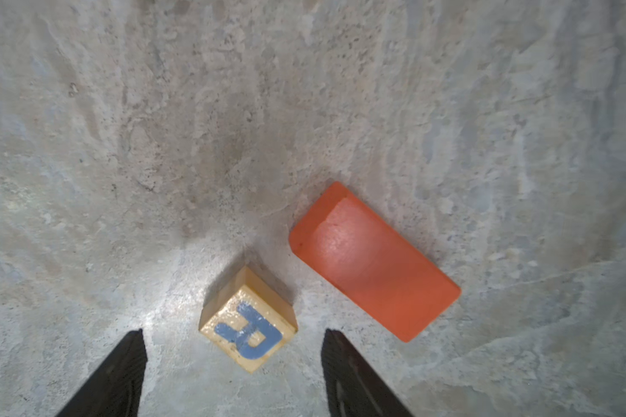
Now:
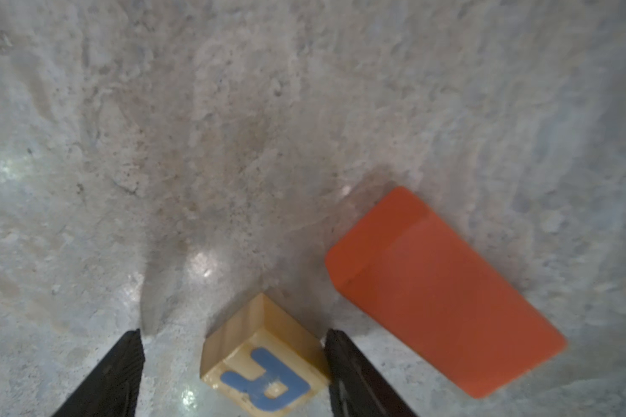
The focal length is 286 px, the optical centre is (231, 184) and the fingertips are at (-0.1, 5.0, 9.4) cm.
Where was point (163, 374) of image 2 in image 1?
[169, 342]
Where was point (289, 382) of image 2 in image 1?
[266, 332]
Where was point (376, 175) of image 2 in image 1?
[319, 174]
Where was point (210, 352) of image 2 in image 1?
[206, 313]
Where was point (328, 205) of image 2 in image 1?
[288, 196]
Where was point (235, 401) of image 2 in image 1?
[225, 351]
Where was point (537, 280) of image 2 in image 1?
[445, 251]
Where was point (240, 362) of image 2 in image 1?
[229, 315]
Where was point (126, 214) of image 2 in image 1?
[145, 206]
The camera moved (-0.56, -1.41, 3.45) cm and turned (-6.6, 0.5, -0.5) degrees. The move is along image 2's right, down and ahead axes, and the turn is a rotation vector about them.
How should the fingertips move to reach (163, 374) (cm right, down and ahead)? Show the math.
Match in image 1: (169, 342)
Lens distortion: small
With the camera's turn undone = (169, 342) rotated by (6.6, -0.5, 0.5) degrees = (169, 301)
Shift in y = 301 − 374 = -73 px
Pixels from centre = 301 − 184 = 117 px
Depth = (focal length × move down − pixels from centre × move ahead) ÷ shift = (286 × (-1.41) − 117 × 3.45) ÷ (-73) = (-403.26 − 403.65) ÷ (-73) = -806.91 ÷ (-73) = 11.1 cm
Right of the camera ≈ -2.6 cm
Down from the camera ≈ 6.9 cm
Offset = (right, down, depth) − fingertips = (-2.6, 6.9, 11.1) − (-0.1, 5.0, 9.4) = (-2.5, 1.9, 1.7) cm
Would closing now pinch that exact spot? no
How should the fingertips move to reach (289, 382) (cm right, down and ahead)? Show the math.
Match in image 1: (266, 332)
Lens distortion: small
With the camera's turn undone = (266, 332) rotated by (6.6, -0.5, 0.5) degrees = (261, 293)
Shift in y = 293 − 382 = -89 px
Pixels from centre = 293 − 184 = 109 px
Depth = (focal length × move down − pixels from centre × move ahead) ÷ shift = (286 × (-1.41) − 109 × 3.45) ÷ (-89) = (-403.26 − 376.05) ÷ (-89) = -779.31 ÷ (-89) = 8.8 cm
Right of the camera ≈ 1.8 cm
Down from the camera ≈ 5.6 cm
Offset = (right, down, depth) − fingertips = (1.8, 5.6, 8.8) − (-0.1, 5.0, 9.4) = (1.9, 0.6, -0.6) cm
Would closing now pinch that exact spot? yes
